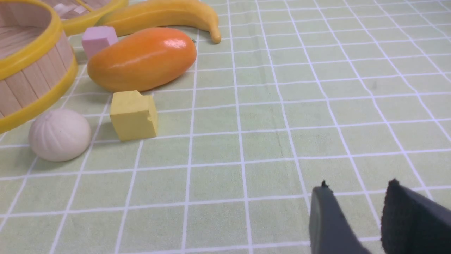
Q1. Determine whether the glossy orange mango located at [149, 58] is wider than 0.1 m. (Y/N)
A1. N

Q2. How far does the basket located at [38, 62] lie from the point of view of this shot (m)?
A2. 0.337 m

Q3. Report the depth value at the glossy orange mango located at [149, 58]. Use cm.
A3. 35.0 cm

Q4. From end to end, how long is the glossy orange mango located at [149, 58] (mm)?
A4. 119 mm

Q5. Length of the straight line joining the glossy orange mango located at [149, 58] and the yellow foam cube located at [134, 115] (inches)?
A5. 3.3 in

